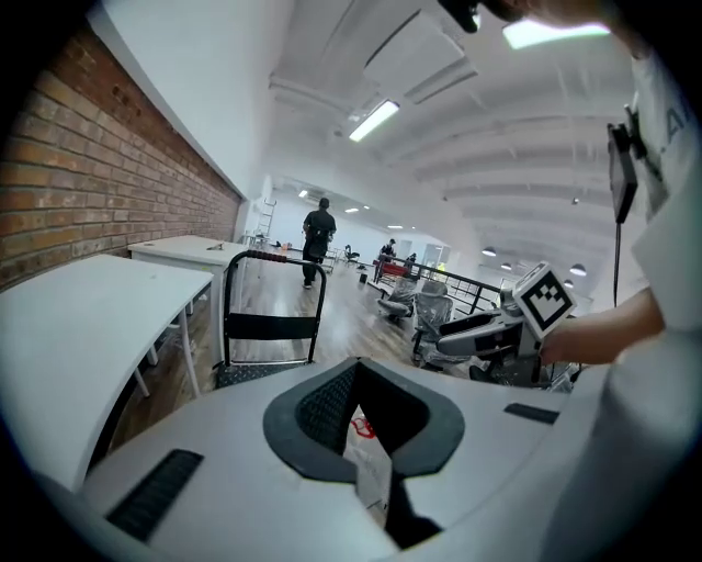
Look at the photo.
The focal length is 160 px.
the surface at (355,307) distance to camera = 2.789 m
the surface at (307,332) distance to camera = 0.904 m
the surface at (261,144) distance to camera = 2.154 m
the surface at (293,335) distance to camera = 0.863 m
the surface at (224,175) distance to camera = 1.313 m
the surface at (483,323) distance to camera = 0.232 m
